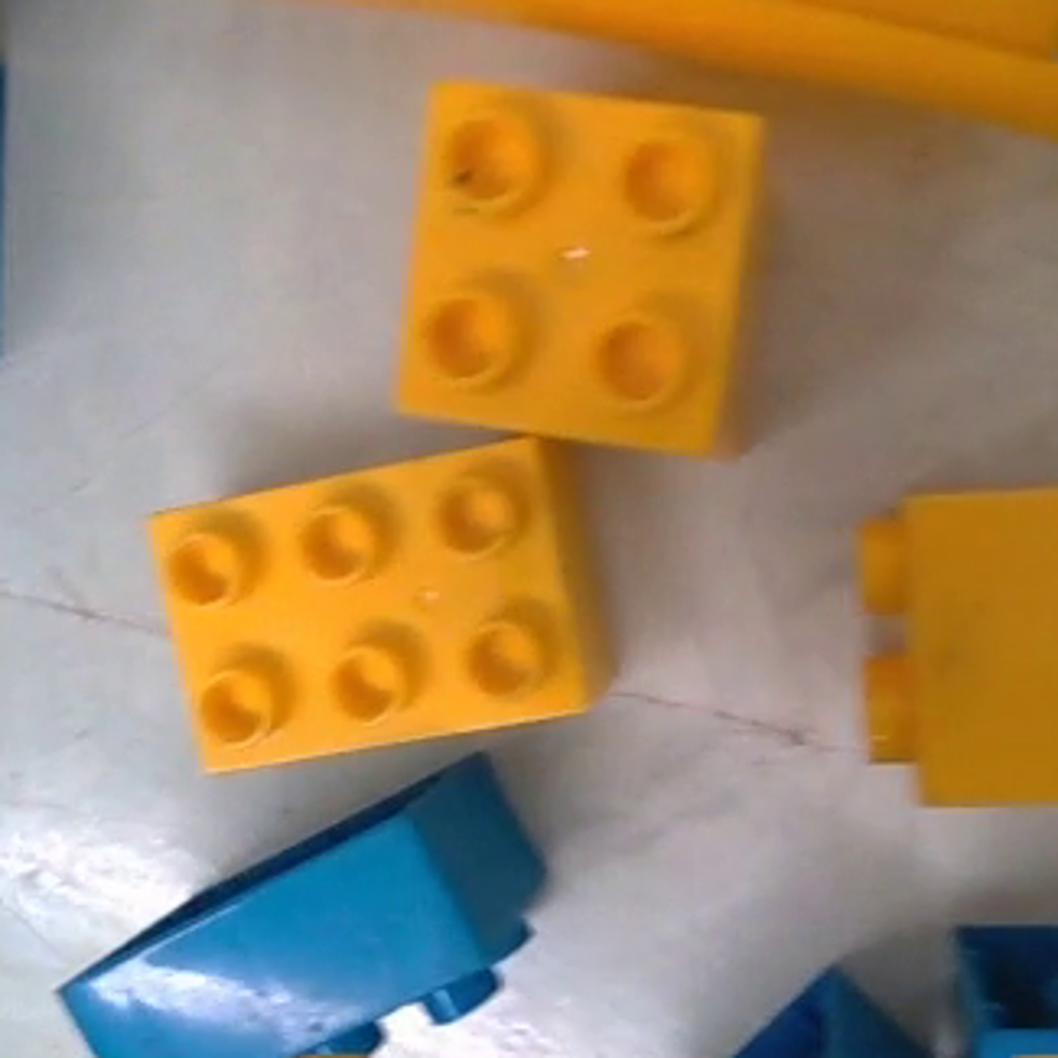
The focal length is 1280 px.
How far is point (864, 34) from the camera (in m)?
0.12
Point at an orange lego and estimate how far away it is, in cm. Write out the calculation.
Position in the image: (402, 603)
Opposite edges: (355, 476), (409, 737)
Span in the image = sqrt((409 - 355)**2 + (737 - 476)**2) = 267 px
Real span ~ 3.0 cm
Depth = focal length * real span / span in the image = 1280 * 3.0 / 267 = 14.4 cm
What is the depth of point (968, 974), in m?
0.15
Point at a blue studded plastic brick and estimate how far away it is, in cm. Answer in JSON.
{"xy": [395, 913], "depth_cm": 13.8}
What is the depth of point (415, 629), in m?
0.15
